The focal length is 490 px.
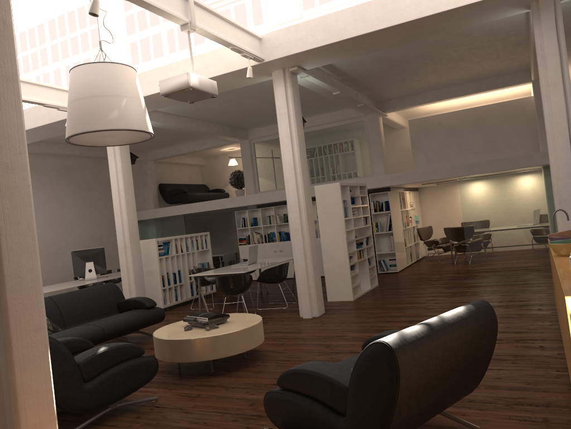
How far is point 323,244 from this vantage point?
1150cm

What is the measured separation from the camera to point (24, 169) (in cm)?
448

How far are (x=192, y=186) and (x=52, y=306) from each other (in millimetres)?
13476

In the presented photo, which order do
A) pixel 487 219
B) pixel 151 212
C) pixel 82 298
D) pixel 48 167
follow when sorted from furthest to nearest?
pixel 151 212, pixel 48 167, pixel 487 219, pixel 82 298

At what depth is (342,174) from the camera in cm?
1635

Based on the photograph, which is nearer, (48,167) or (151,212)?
(48,167)

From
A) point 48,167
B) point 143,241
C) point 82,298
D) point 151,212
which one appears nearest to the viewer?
point 82,298

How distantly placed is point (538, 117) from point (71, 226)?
583 inches

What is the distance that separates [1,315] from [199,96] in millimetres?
4362

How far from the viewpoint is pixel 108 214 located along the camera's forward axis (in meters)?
18.2

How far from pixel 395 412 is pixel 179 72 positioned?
8.62m

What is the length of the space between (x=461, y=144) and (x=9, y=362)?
13.7m

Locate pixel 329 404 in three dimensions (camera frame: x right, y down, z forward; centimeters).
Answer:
(33, 142, 370)

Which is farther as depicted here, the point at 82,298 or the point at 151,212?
the point at 151,212

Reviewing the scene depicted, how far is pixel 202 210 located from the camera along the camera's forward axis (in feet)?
57.9

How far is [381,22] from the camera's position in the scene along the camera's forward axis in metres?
8.27

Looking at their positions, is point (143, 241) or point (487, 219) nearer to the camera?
point (143, 241)

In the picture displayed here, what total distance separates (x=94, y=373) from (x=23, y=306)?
137 cm

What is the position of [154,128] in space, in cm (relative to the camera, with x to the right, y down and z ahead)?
(-412, -270, 1552)

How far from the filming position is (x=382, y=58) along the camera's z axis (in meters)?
11.1

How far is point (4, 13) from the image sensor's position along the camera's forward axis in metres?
4.47

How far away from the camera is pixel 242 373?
6674 millimetres

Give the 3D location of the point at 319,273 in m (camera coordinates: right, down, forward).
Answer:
(0.70, 1.22, 10.14)
